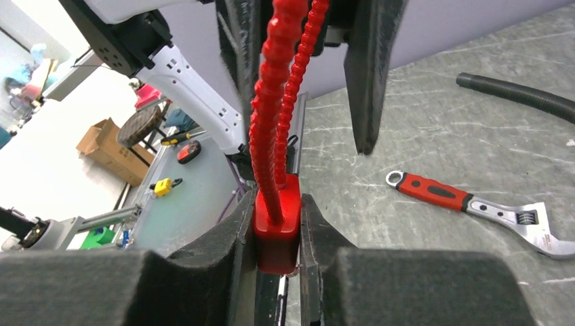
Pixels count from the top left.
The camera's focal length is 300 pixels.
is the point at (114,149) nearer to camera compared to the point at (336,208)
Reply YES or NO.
NO
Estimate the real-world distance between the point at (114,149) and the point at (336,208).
256.1cm
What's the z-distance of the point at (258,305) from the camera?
48.1cm
